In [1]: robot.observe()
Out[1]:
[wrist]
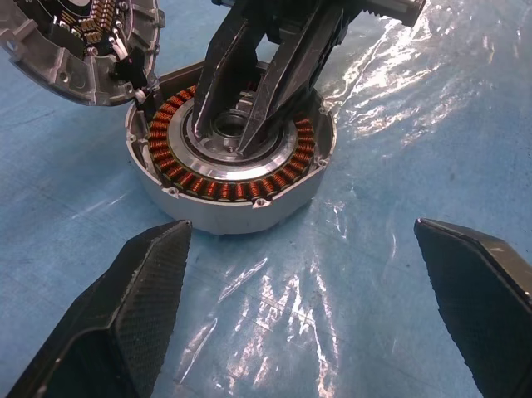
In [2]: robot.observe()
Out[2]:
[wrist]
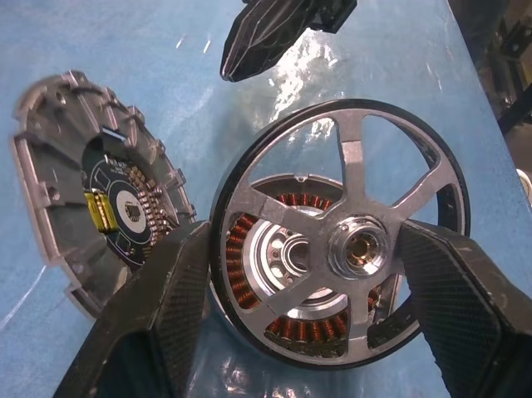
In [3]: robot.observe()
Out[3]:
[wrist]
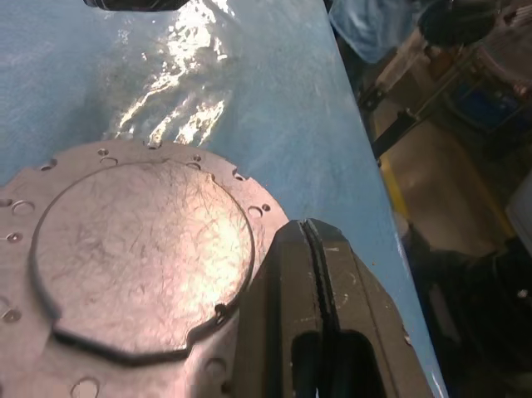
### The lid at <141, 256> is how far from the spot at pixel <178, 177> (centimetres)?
3.4

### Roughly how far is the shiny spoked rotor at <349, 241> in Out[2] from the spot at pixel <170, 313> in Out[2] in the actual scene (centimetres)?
5.6

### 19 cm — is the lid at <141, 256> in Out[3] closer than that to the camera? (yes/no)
Yes.

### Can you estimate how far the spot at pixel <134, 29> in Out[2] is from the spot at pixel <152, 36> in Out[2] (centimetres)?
2.0

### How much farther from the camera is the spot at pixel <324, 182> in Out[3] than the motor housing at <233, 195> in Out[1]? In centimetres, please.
8.9

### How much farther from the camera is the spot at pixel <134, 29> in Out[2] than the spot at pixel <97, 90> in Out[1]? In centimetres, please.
17.3

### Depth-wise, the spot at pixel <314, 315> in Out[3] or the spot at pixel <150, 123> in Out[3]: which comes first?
spot at pixel <314, 315> in Out[3]

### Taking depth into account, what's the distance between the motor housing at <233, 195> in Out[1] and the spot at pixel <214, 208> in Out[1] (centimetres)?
1.1

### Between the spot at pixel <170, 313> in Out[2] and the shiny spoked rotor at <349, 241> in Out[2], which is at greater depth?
shiny spoked rotor at <349, 241> in Out[2]

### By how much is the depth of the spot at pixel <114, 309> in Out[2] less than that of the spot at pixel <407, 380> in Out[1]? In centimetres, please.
5.9

